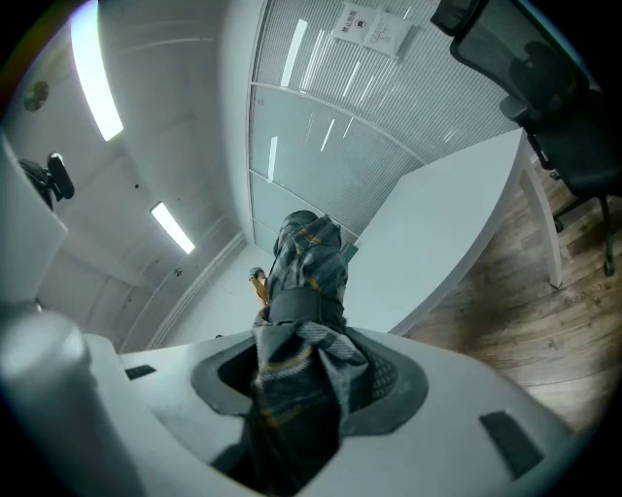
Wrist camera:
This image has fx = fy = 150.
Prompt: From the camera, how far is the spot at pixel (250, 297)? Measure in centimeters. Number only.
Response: 301.2

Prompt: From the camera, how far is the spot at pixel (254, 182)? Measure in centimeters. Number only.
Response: 197.2

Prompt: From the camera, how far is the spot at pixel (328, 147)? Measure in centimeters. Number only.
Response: 115.7

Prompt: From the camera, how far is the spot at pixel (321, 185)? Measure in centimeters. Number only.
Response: 151.0

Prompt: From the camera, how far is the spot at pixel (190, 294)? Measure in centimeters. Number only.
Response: 233.3

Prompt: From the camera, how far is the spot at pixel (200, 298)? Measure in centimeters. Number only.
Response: 267.9

